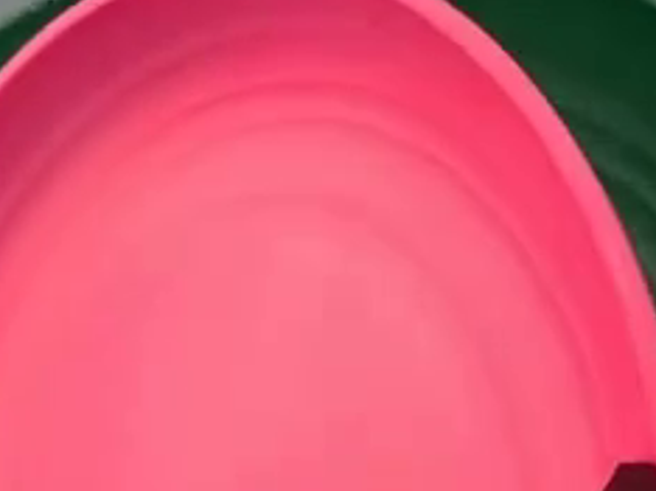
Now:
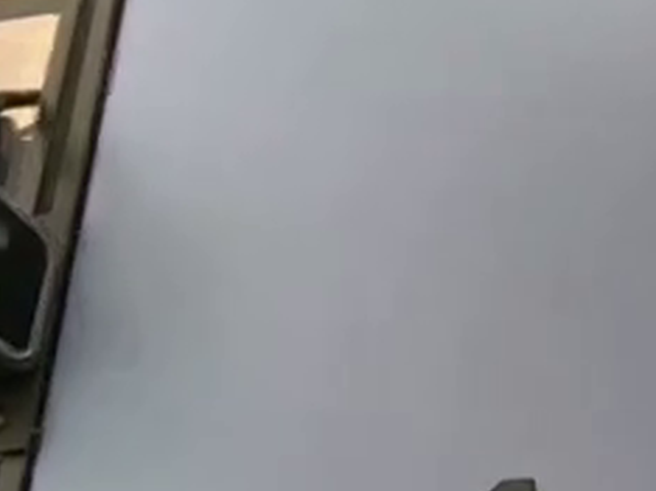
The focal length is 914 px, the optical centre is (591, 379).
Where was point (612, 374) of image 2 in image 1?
out of view
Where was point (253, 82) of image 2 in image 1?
out of view
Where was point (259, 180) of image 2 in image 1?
out of view
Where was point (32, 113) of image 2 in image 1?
out of view
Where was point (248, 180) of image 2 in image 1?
out of view
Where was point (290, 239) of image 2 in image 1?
out of view
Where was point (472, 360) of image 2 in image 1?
out of view
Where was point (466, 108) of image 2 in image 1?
out of view
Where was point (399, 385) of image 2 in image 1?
out of view
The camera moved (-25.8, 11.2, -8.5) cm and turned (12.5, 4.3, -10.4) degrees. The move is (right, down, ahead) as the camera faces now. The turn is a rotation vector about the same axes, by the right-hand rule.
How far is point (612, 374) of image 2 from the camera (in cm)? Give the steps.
In image 1: out of view, so can't triangulate
Depth by eye ~ 25.2 cm
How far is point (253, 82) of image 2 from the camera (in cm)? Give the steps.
In image 1: out of view, so can't triangulate
Depth by eye ~ 31.3 cm
